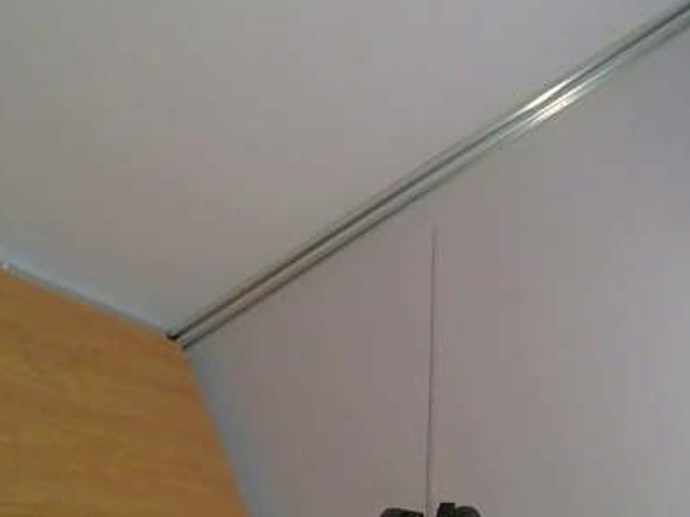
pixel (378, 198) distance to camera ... 0.967 m.
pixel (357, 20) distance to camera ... 0.713 m.
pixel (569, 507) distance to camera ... 0.751 m.
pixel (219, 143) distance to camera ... 0.768 m.
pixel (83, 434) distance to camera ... 0.678 m.
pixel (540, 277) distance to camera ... 0.866 m.
